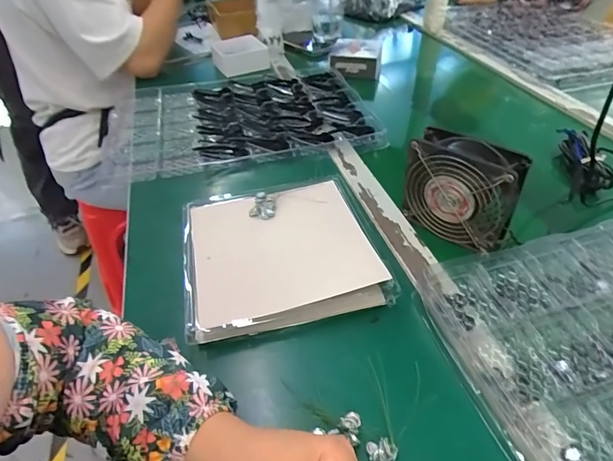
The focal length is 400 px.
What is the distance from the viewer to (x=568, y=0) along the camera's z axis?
1182 millimetres

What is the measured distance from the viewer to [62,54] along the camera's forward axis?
0.861 meters

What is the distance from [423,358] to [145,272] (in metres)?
0.342

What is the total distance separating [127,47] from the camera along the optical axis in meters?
0.821

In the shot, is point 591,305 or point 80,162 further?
point 80,162

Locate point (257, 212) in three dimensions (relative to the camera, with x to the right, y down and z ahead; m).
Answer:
(-0.060, -0.023, 0.494)

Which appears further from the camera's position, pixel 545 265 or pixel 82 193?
pixel 82 193

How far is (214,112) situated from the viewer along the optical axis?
2.415ft

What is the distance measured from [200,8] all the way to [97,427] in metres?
1.391

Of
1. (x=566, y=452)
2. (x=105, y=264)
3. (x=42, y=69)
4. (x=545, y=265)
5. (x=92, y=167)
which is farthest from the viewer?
(x=105, y=264)

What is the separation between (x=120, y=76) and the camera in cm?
88.5

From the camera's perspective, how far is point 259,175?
603 mm

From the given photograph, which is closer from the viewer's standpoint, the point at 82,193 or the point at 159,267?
the point at 159,267

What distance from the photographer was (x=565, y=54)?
0.848 m

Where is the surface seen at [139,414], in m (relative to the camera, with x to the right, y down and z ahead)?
(-0.111, 0.121, 0.265)

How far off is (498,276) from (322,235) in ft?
0.635

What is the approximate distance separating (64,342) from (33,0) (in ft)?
2.631

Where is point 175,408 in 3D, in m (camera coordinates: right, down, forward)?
(-0.085, 0.115, 0.259)

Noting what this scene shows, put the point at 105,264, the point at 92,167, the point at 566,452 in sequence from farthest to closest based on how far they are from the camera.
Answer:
the point at 105,264
the point at 92,167
the point at 566,452

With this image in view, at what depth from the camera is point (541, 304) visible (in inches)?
15.16

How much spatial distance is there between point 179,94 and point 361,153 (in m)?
0.416

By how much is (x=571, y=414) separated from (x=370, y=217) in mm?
288

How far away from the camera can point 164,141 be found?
69.2 centimetres
